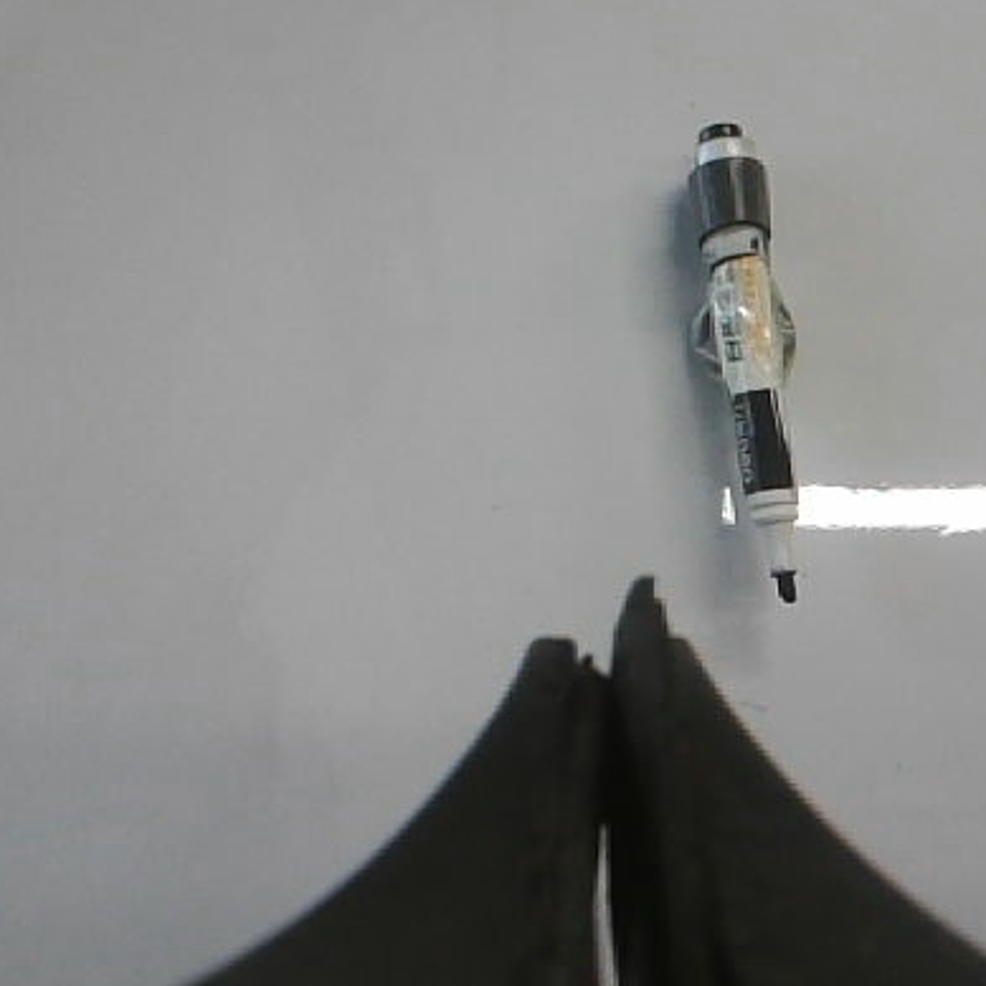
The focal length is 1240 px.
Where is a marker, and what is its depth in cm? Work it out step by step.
Location: (741, 328)
Edges: (736, 124), (748, 514)
Size in the image = sqrt((748 - 736)^2 + (514 - 124)^2) = 390 px
Actual size: about 11.1 cm
Depth = focal length * actual size / size in the image = 1240 * 11.1 / 390 = 35.3 cm
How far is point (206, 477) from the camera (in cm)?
36.6
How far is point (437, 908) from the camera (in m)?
0.07
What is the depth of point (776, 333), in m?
0.35
